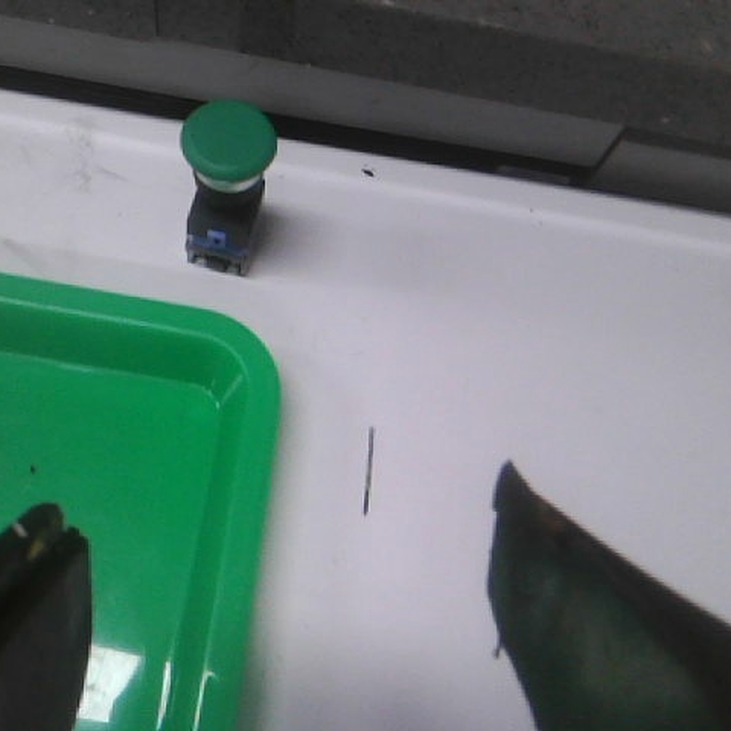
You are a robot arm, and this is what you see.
For the gripper to line up with the green button @ 229,137, what vertical move in the tool frame is needed? -> Up: 45 mm
tcp to the green button @ 229,137 along the approach axis, how far -> 204 mm
How far across, left or right, is the green button @ 229,137 from the jaws? -> Left: 20 mm
